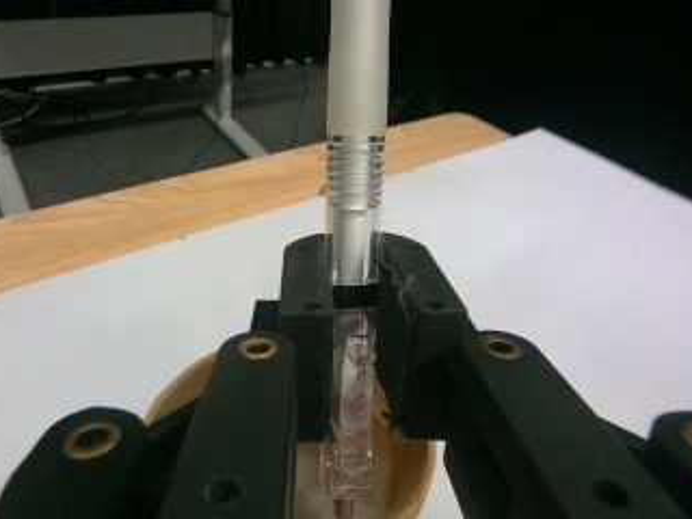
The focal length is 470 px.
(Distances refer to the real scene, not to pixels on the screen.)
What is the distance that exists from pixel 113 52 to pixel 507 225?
4.835 ft

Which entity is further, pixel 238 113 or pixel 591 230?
pixel 238 113

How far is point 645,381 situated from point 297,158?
0.996 feet

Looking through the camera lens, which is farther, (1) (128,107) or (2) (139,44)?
(1) (128,107)

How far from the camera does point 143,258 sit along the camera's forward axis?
0.265 meters

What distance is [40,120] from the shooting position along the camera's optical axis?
1.578 metres

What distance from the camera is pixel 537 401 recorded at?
6.2 centimetres

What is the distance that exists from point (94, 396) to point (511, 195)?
0.334 m

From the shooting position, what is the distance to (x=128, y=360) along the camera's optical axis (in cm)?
21.2

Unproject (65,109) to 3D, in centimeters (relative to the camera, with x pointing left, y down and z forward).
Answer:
(104.9, -56.4, 166.9)

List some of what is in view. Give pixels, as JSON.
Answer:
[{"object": "clear pen", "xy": [357, 204]}]

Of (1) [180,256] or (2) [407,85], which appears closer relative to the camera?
(1) [180,256]

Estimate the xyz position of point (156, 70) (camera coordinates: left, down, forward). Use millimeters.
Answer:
(796, -796, 1907)

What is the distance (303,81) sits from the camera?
2239 mm

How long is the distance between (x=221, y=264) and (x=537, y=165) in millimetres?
315

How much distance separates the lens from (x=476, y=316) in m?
0.277

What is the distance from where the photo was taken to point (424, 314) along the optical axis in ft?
0.251

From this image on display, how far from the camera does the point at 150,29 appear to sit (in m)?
1.425
